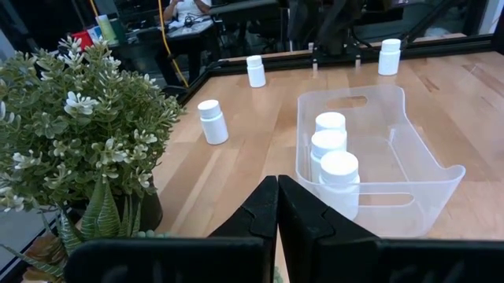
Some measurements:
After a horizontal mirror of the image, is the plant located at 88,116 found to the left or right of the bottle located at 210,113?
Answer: Right.
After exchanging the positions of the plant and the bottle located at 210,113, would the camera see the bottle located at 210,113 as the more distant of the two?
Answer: No.
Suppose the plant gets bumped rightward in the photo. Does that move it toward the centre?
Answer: Yes.
